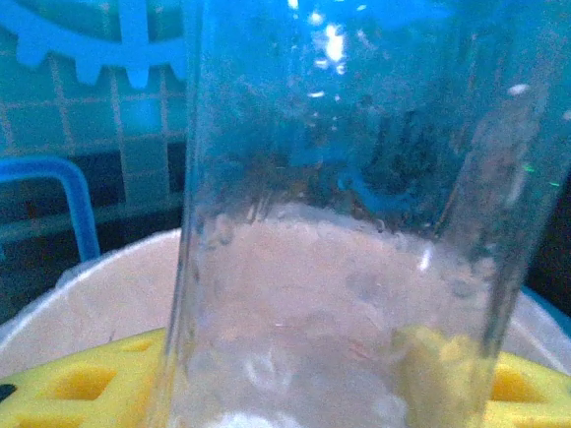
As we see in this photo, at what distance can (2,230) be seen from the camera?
30.3 cm

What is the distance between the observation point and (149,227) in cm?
37.6

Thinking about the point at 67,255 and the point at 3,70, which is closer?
the point at 3,70

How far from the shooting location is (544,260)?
66.8cm

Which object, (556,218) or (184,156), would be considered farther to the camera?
(556,218)

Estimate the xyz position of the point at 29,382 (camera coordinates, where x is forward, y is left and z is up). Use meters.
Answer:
(0.065, 0.044, -0.029)

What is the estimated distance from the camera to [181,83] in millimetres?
315

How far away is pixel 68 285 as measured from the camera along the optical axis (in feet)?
0.608

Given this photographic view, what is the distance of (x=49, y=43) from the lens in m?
0.253

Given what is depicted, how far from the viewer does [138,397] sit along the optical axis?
68mm

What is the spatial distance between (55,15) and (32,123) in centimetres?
7.8

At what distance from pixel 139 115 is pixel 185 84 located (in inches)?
1.82

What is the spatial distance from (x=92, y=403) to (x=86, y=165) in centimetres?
29.3

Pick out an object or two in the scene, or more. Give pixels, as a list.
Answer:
- clear plastic bottle (334, 216)

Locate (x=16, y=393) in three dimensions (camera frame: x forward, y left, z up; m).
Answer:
(0.061, 0.043, -0.029)

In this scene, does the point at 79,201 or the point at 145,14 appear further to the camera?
the point at 79,201

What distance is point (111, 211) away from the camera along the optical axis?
34.5 cm

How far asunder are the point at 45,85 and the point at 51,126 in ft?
0.101
